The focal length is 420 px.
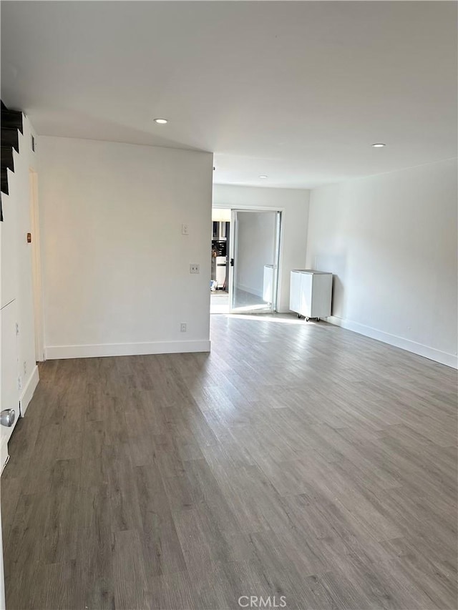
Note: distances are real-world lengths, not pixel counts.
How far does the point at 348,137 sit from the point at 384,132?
35 centimetres

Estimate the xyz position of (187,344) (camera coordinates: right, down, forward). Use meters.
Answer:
(-0.52, 0.49, 5.21)

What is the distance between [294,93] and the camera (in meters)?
2.89

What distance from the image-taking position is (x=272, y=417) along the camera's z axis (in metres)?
3.40

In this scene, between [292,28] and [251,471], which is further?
[251,471]

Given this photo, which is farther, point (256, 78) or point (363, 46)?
point (256, 78)

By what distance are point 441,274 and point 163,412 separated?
369cm

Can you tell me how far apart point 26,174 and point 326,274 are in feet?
16.4

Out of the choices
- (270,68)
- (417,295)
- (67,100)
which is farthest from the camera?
(417,295)

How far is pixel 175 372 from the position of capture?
4453 millimetres

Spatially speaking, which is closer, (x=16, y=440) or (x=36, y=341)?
(x=16, y=440)

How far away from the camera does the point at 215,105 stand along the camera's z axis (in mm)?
3215

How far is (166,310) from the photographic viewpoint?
5.07 metres

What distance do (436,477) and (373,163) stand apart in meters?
3.99

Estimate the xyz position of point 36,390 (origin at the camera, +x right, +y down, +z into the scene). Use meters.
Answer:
(-1.76, 0.78, 3.86)

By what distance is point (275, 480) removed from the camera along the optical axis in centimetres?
252

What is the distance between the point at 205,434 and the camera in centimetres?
308

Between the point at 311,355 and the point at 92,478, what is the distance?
133 inches

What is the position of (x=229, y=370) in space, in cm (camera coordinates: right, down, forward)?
(0, 72, 459)

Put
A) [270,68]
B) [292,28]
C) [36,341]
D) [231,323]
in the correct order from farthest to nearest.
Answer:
[231,323] > [36,341] > [270,68] > [292,28]

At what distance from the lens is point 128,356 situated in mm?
4984

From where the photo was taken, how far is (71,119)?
12.2 ft

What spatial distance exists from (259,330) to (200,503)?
4530mm
